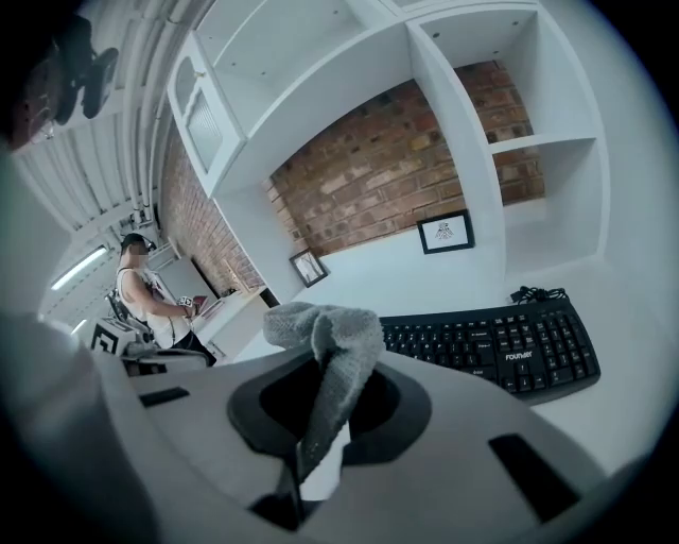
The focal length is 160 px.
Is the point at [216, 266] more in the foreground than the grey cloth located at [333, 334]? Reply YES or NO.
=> NO
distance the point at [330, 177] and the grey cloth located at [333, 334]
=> Roughly 25.4 inches.
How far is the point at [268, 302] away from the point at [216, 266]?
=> About 35.4 inches.
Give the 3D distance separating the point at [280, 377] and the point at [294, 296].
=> Close to 26.1 inches.
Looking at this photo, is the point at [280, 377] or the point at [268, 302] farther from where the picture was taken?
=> Probably the point at [268, 302].
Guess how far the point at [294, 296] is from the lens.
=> I'd estimate 27.4 inches.
